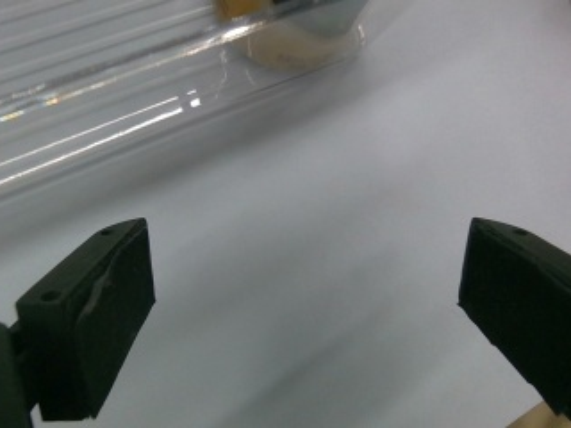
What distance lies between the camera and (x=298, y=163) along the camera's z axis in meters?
0.175

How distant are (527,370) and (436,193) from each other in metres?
0.125

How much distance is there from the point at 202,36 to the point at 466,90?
0.132 m

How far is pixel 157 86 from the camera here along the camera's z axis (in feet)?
0.517

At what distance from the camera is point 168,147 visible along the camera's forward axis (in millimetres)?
159

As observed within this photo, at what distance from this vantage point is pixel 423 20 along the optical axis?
19.1cm

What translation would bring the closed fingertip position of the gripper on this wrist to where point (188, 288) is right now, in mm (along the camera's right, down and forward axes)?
(-46, 24, 48)

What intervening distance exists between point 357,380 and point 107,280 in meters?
0.145

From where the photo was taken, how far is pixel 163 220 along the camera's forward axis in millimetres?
159

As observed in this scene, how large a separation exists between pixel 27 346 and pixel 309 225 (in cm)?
12.7

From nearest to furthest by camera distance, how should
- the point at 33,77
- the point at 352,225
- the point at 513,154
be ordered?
the point at 33,77 → the point at 352,225 → the point at 513,154

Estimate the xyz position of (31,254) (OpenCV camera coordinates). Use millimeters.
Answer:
(-99, 16, 146)

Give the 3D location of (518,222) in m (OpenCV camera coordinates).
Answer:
(0.121, 0.004, 0.207)

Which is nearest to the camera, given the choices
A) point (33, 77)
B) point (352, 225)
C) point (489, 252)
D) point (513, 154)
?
point (489, 252)

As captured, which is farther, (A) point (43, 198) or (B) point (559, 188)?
(B) point (559, 188)

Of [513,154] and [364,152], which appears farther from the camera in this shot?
[513,154]

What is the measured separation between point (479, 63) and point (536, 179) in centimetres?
6.8

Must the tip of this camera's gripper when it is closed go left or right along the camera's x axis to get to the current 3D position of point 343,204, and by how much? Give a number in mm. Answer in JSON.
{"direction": "right", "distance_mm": 22}

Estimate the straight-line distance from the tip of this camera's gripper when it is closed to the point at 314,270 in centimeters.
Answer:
6.6

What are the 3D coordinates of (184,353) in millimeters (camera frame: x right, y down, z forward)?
(-43, 59, 162)

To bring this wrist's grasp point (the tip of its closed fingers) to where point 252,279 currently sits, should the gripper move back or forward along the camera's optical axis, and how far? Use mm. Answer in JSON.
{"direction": "forward", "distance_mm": 56}

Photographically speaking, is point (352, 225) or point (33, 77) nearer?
point (33, 77)

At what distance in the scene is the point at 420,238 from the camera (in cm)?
19.2

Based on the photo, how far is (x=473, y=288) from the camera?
93 mm

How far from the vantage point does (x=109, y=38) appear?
15.2 cm

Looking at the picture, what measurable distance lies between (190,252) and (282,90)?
0.082 metres

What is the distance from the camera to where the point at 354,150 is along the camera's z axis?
7.16 inches
